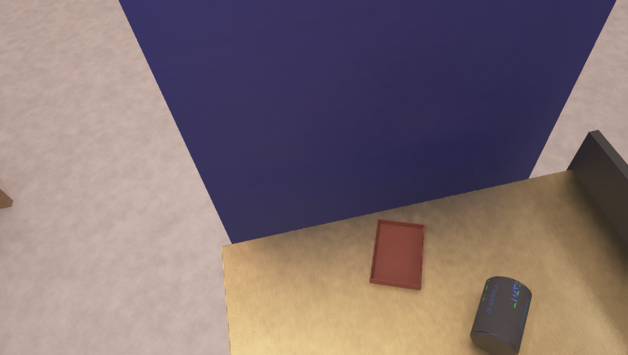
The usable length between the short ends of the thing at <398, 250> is 12.7 cm.
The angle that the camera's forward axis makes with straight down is 38°.
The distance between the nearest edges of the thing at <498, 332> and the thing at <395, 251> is 9.9 cm.
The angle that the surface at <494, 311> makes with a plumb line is 65°.
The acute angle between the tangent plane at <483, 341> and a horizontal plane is 90°.
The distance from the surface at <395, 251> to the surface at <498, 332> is 23.7 cm.
